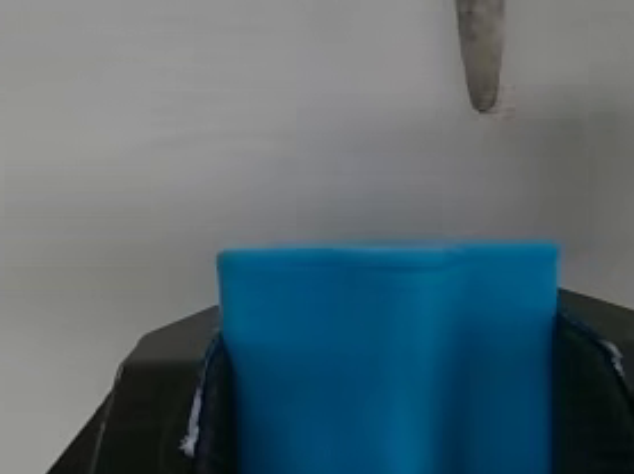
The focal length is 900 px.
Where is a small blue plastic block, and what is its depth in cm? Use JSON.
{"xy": [391, 368], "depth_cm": 8.0}
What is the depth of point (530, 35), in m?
0.102
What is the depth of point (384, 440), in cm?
8.0
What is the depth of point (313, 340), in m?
0.082
